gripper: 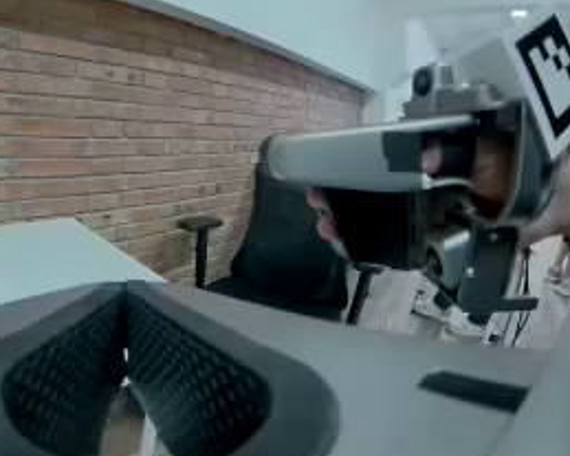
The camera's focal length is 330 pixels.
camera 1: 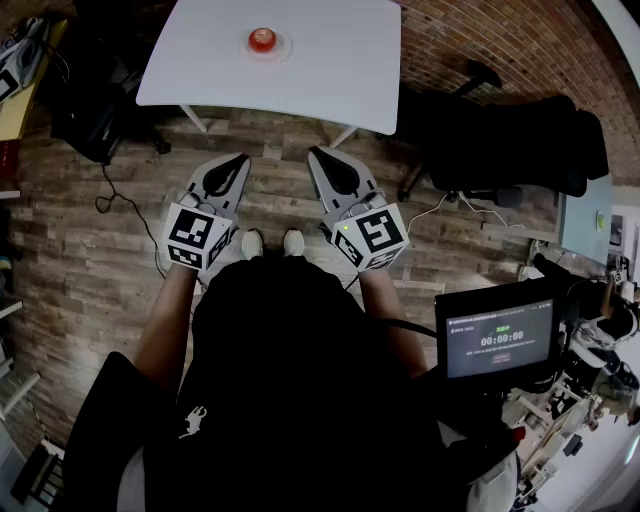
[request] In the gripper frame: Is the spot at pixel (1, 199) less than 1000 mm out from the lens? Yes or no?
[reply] yes
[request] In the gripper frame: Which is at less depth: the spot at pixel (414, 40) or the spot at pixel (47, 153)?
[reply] Pretty sure it's the spot at pixel (47, 153).
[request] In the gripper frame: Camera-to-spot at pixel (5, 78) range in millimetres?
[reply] Approximately 530 mm.
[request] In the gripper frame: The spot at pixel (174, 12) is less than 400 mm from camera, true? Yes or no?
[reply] no
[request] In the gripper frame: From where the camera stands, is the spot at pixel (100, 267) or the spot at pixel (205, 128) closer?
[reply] The nearer one is the spot at pixel (100, 267).
